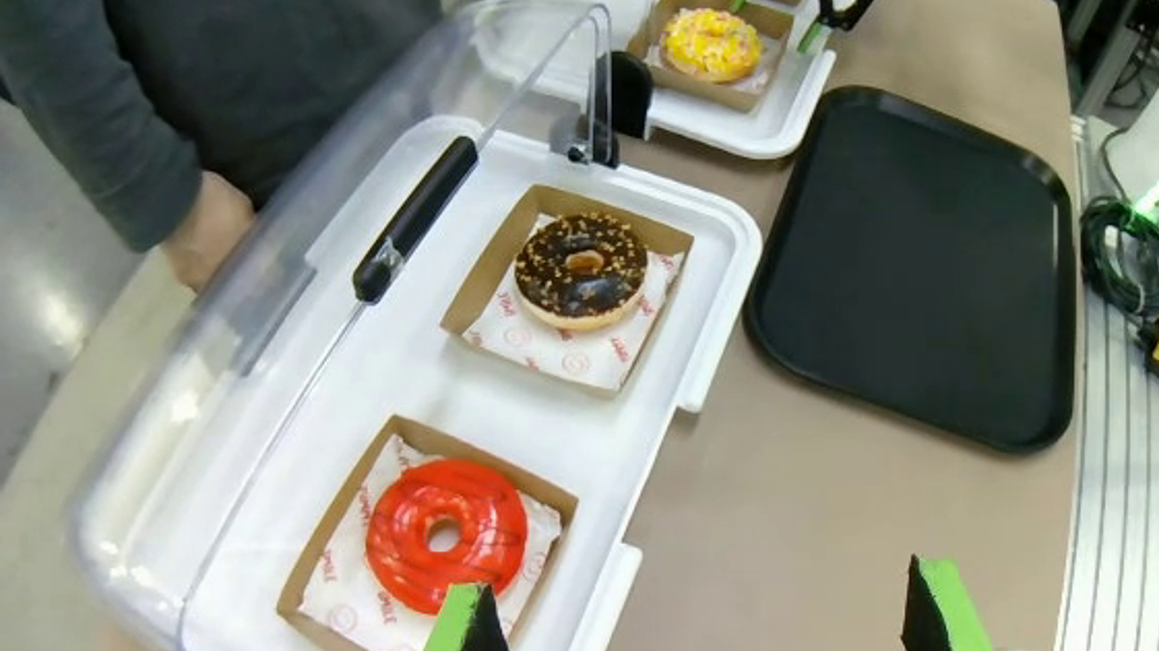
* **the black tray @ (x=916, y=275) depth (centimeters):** 58
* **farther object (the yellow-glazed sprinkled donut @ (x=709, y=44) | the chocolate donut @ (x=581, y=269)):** yellow-glazed sprinkled donut
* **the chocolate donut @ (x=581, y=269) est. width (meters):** 0.09
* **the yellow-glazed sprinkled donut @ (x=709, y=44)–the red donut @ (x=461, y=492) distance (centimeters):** 47
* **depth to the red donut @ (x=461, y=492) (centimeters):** 42
